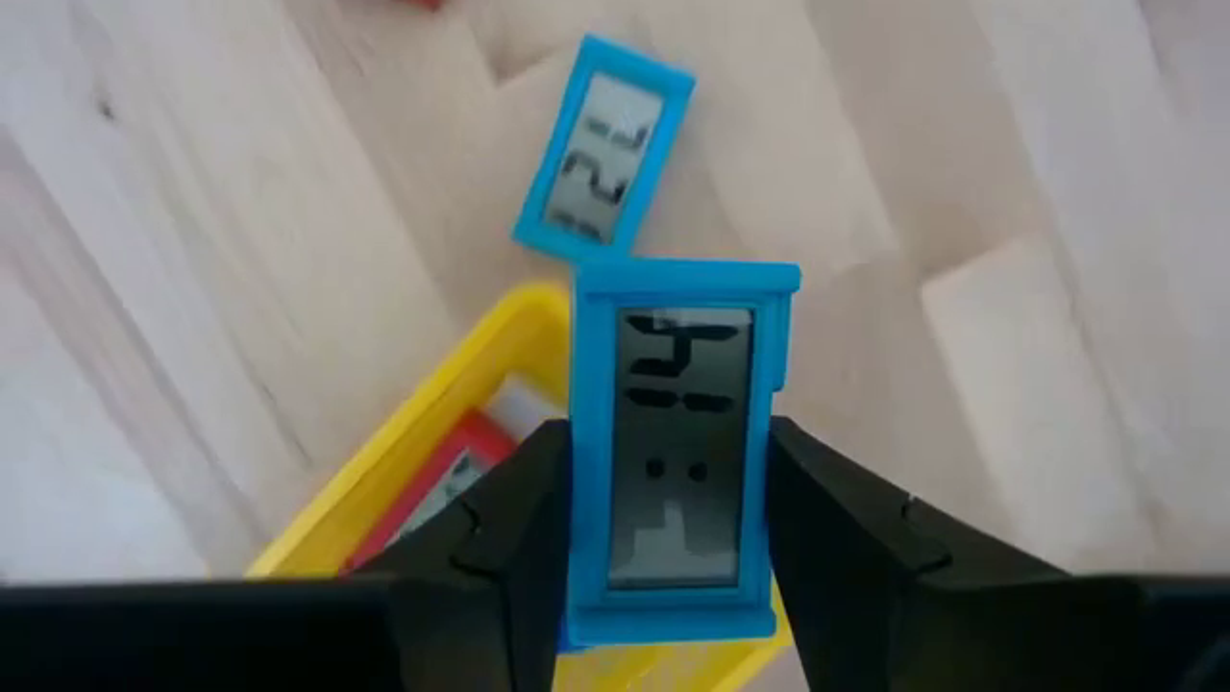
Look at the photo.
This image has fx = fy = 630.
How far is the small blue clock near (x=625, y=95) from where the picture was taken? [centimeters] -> 18.1 centimeters
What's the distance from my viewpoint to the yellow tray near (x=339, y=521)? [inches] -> 6.4 inches
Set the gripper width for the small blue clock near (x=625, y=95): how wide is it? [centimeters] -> 3.3 centimeters
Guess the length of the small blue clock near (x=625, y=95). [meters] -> 0.061 meters
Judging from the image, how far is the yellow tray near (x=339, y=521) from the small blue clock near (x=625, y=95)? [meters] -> 0.142 meters
